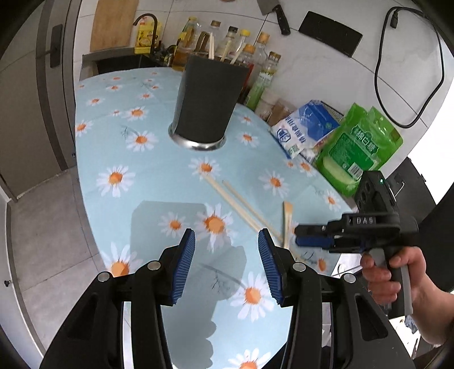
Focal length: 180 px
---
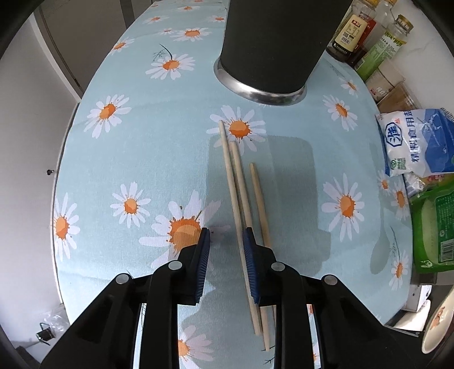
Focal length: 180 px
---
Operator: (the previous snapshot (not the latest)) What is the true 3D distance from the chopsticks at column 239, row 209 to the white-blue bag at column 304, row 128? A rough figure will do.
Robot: 0.30 m
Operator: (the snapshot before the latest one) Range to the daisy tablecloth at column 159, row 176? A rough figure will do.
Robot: 0.25 m
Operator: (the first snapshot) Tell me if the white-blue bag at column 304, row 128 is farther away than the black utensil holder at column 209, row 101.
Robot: yes
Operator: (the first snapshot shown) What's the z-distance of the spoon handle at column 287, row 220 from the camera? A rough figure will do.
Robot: 0.28 m
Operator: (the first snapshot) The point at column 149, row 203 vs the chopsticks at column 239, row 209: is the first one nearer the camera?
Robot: yes
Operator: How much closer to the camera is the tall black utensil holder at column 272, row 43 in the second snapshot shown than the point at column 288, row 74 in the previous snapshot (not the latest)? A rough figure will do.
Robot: 0.32 m
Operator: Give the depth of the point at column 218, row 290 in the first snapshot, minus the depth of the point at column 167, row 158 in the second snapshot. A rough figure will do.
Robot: 0.04 m
